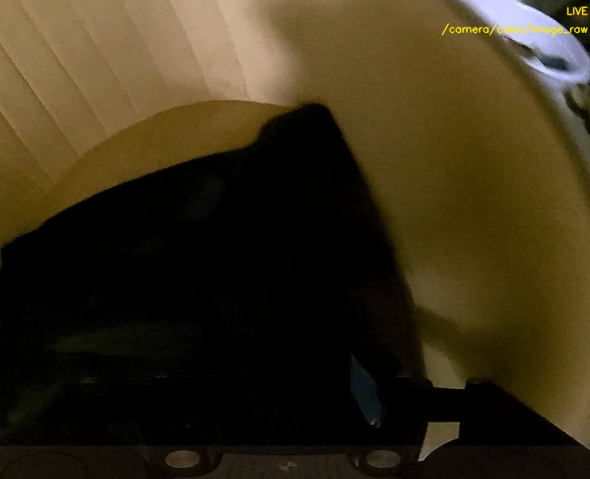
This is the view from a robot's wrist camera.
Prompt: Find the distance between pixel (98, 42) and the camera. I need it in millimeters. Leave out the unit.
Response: 231

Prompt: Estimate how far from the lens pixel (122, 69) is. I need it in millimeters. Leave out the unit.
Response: 263

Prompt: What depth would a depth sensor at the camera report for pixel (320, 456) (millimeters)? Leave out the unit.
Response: 53

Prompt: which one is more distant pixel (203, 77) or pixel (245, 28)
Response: pixel (203, 77)

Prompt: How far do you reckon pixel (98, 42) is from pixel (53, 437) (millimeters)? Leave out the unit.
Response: 313

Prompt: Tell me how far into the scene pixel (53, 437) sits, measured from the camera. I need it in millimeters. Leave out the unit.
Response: 49

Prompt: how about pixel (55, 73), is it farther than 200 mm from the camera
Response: Yes

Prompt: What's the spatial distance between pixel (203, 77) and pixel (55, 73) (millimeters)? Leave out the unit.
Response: 148

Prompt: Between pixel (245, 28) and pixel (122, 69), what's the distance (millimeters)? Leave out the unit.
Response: 127

